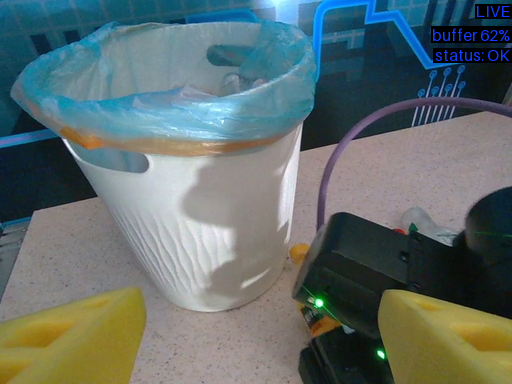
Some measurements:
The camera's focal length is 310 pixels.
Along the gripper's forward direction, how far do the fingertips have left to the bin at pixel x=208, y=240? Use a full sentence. Counting only the direction the gripper points, the bin at pixel x=208, y=240 is ahead of the jaw tips by 18.6 centimetres.
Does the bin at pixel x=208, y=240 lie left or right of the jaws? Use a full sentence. Relative to my fingers, the bin at pixel x=208, y=240 is on my left.
